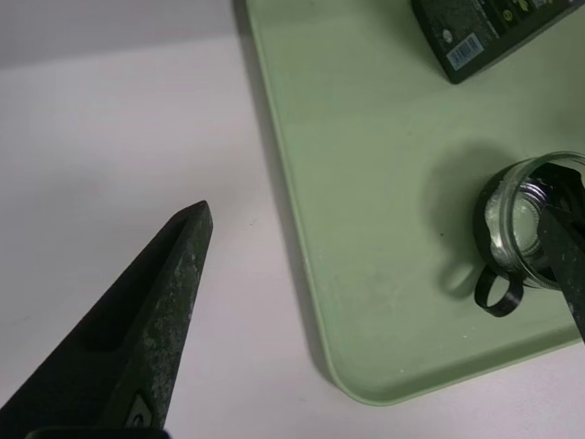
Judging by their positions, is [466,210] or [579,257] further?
[466,210]

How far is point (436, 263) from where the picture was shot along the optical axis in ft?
0.862

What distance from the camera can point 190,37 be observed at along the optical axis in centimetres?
25.6

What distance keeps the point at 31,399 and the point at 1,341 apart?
0.203 meters

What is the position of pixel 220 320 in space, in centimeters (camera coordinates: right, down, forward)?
(-3.9, 5.6, 24.8)

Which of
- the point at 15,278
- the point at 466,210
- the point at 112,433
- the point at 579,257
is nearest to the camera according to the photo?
the point at 112,433

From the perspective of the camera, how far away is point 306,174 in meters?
0.257

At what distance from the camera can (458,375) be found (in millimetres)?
256

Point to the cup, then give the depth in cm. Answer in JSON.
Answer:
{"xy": [511, 221], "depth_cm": 22.0}

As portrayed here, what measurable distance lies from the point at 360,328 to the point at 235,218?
3.78 inches

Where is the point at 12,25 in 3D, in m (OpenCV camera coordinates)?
(-0.144, -0.101, 0.246)

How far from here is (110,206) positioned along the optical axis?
0.806 ft

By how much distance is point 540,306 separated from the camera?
0.883 feet

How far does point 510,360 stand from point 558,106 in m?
0.171

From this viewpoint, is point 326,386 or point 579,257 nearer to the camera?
point 579,257

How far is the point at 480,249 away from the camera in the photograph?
252 millimetres

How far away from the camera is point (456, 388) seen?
0.262 metres

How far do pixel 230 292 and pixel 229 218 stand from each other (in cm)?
4.1
